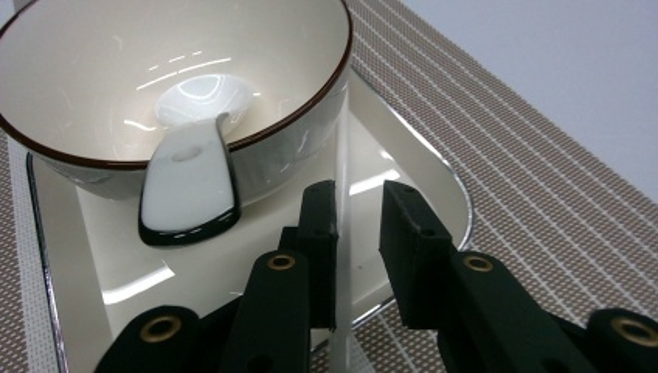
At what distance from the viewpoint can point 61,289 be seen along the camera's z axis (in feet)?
0.37

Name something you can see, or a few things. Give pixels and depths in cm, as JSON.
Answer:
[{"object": "white bowl", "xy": [155, 76], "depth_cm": 15.2}, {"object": "single white chopstick", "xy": [343, 170], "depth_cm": 16.1}, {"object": "white plate", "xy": [419, 179], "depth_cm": 15.4}, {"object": "white spoon", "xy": [190, 176], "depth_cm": 6.3}]

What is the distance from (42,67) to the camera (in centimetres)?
11.3

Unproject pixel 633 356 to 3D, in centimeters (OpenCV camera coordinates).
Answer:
(4.4, 2.4, 4.8)

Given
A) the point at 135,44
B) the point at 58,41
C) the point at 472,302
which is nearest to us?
the point at 472,302

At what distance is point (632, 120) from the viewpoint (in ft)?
0.61

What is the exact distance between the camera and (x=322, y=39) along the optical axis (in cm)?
13.1

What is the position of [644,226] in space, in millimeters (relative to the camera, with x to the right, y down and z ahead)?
(142, 18, 150)

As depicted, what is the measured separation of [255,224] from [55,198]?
83mm

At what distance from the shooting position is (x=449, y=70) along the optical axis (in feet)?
0.67

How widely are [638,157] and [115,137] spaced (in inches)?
9.71

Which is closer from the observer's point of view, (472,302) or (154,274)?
(472,302)

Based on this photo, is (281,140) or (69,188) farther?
(69,188)

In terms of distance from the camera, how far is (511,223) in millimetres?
150

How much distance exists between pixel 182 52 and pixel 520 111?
0.18 metres

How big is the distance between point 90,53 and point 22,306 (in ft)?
0.33

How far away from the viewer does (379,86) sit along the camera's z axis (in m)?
0.20

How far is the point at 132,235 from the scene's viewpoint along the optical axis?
14.1cm
